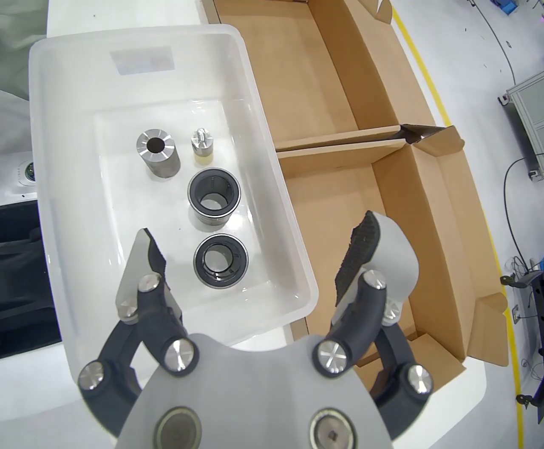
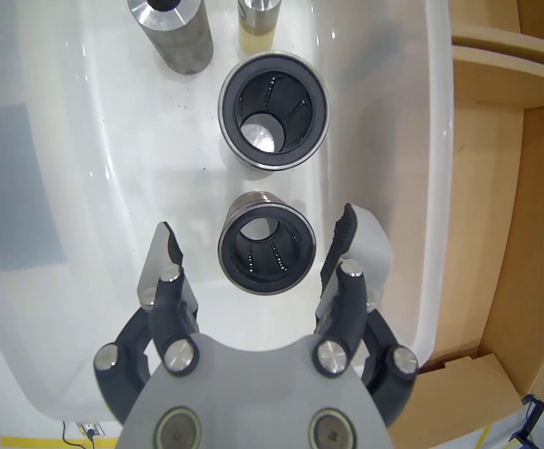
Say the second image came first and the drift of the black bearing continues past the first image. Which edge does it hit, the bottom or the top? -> the bottom
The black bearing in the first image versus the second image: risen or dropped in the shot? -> dropped
